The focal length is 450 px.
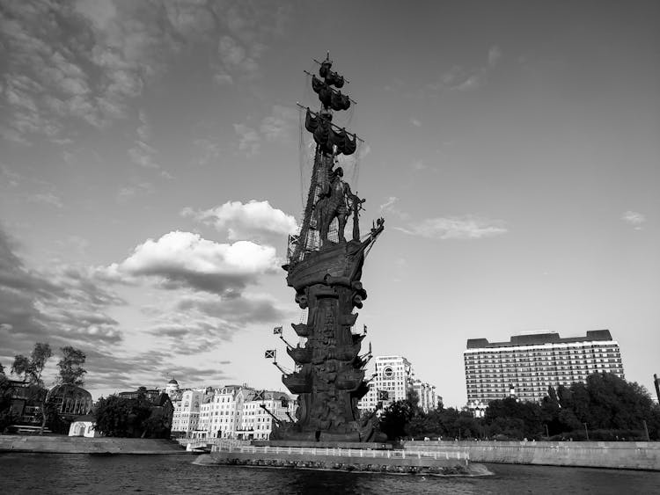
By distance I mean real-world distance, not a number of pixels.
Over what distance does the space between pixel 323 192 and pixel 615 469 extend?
54.4 m

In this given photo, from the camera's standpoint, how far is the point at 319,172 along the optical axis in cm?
7850

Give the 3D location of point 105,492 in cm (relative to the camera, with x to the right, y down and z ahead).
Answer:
(-1557, 1701, 3131)

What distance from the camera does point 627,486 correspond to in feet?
126

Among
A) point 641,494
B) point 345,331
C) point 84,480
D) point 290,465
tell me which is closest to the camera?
point 641,494

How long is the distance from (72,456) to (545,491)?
7044 cm

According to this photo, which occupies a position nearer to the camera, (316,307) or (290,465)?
(290,465)

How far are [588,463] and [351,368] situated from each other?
34.4 m

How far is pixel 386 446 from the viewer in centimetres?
5262

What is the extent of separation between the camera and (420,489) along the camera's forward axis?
33.3 metres

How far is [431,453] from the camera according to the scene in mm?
45781

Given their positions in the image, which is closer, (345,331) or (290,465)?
(290,465)

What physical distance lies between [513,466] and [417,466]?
30583 mm

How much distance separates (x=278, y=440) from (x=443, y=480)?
25.0 m

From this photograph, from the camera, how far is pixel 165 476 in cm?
4366

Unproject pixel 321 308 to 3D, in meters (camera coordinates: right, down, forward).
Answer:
(-1.18, 8.55, 63.62)

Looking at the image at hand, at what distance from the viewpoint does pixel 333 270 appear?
211ft

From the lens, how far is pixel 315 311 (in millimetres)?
64188

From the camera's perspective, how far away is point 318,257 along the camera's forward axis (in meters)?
66.4

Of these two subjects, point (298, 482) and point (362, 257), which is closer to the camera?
point (298, 482)

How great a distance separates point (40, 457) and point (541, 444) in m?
75.0

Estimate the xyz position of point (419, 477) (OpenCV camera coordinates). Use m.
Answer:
(8.02, 20.70, 40.59)

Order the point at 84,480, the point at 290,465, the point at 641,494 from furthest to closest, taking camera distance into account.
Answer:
1. the point at 290,465
2. the point at 84,480
3. the point at 641,494
